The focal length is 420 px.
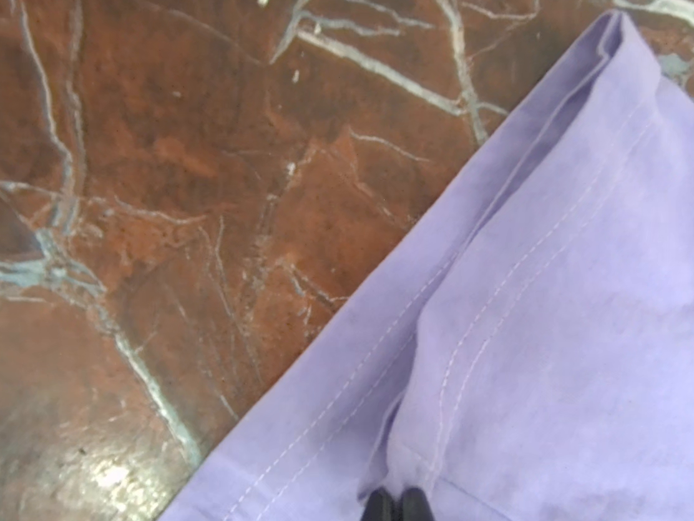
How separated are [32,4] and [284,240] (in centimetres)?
8.2

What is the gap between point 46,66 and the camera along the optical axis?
117mm

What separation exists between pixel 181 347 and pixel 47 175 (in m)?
0.052

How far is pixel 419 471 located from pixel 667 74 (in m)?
0.135

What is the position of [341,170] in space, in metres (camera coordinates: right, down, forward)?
(-0.001, -0.023, 0.119)

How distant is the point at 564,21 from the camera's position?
12.1cm

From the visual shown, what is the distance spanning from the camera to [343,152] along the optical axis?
0.119 m

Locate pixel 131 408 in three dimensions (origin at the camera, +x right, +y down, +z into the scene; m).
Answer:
(-0.055, 0.036, 0.116)

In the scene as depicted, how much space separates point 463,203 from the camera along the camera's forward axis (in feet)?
0.384

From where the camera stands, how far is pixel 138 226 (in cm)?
11.7

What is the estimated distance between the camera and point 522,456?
0.113 meters

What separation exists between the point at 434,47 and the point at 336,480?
0.117 metres

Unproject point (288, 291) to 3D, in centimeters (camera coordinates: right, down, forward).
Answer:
(-1.5, 0.8, 11.8)

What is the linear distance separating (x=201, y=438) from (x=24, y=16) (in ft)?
0.358

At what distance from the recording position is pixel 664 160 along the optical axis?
0.117 m

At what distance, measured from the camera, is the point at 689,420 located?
0.110 meters

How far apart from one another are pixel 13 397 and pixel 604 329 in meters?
0.158

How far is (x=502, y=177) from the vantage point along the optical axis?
0.383ft
